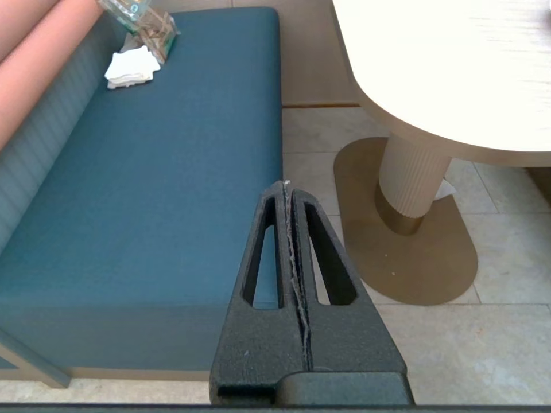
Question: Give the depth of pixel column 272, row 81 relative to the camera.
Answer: The camera is 0.975 meters from pixel column 272, row 81.

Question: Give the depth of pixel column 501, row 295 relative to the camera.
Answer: The camera is 1.118 meters from pixel column 501, row 295.

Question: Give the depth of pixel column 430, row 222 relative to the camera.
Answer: The camera is 1.268 meters from pixel column 430, row 222.

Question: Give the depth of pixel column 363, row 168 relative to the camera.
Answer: The camera is 1.439 meters from pixel column 363, row 168.

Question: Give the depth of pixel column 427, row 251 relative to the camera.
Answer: The camera is 1.193 meters from pixel column 427, row 251.

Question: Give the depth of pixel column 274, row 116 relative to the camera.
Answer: The camera is 0.865 meters from pixel column 274, row 116.

